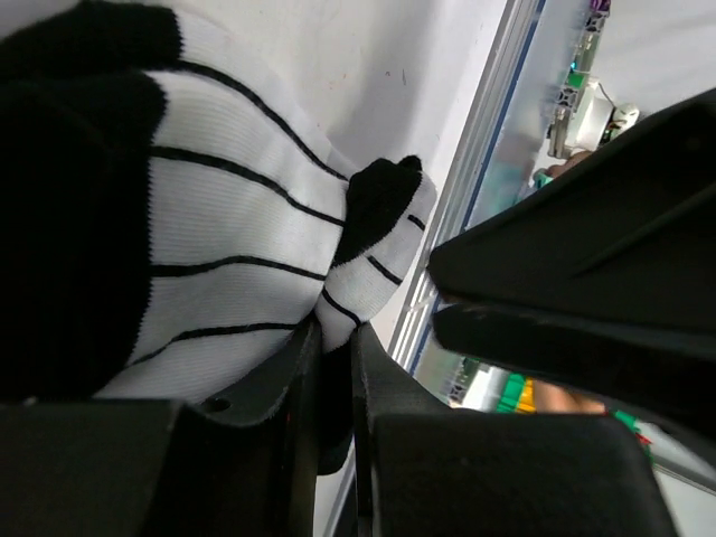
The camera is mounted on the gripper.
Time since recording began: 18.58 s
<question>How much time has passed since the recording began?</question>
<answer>18.58 seconds have passed since the recording began.</answer>
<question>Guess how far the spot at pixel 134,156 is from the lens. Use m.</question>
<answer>0.060 m</answer>
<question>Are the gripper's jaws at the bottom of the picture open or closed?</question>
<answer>The jaws are closed, pinching the fabric between them.</answer>
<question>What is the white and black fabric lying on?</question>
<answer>A white surface</answer>
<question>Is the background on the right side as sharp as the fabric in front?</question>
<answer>No, the background on the right is blurrier than the fabric.</answer>
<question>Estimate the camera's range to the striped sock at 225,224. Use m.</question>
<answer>0.083 m</answer>
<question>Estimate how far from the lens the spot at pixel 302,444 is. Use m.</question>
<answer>0.077 m</answer>
